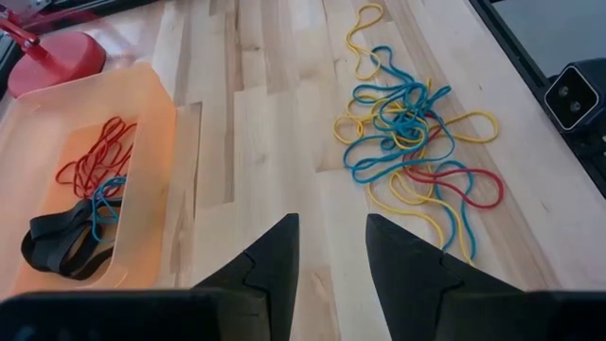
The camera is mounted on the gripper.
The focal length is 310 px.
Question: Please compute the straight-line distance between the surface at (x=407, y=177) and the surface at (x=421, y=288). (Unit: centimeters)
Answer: 23.3

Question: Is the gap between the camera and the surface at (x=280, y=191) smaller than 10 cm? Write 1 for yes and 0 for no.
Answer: 0

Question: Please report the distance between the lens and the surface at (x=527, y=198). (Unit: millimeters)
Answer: 255

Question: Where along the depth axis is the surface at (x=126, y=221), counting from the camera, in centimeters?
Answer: 25.9

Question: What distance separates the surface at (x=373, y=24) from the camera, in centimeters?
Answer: 40.1

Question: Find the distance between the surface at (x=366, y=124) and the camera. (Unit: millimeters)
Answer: 325

